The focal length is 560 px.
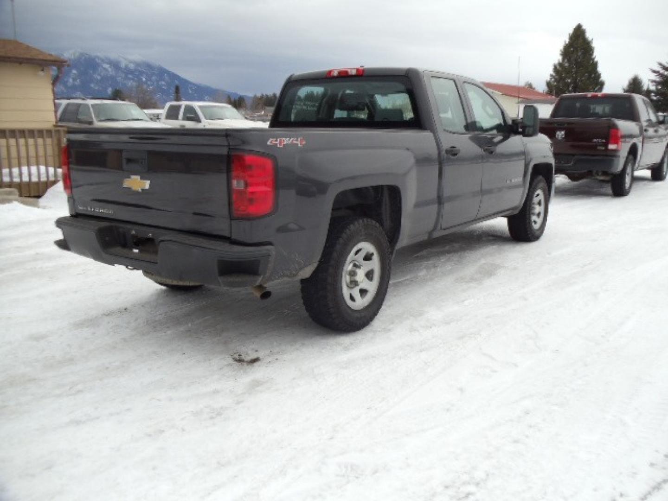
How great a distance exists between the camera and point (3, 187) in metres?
9.77

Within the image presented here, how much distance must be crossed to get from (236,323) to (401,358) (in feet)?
4.35

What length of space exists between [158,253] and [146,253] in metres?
0.23

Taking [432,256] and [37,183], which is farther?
[37,183]

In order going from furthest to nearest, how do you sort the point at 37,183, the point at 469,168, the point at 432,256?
the point at 37,183, the point at 432,256, the point at 469,168

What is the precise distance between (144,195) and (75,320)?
4.63 feet

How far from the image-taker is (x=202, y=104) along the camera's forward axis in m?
17.6

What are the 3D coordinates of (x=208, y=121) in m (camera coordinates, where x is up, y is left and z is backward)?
(4.00, 3.90, -17.34)

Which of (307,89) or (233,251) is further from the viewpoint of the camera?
(307,89)

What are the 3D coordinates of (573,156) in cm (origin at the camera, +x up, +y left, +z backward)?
(168, -427, -1000)

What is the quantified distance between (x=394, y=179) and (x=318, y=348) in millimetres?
1326

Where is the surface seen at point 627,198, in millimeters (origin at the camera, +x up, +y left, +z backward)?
(970, -5509, -10508)

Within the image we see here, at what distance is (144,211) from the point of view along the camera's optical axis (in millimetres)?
3498

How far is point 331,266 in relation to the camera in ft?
11.9

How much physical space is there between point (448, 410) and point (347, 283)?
48.5 inches

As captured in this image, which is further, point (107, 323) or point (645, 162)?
point (645, 162)

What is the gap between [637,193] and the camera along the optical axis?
11.4 meters

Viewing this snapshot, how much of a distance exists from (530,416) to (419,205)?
1998 millimetres

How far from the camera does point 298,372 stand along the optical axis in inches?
134

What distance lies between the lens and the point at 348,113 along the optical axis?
5012mm

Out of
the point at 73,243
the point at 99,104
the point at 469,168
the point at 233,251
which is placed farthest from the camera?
the point at 99,104

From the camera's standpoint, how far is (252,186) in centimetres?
307

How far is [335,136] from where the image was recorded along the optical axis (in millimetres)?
3557
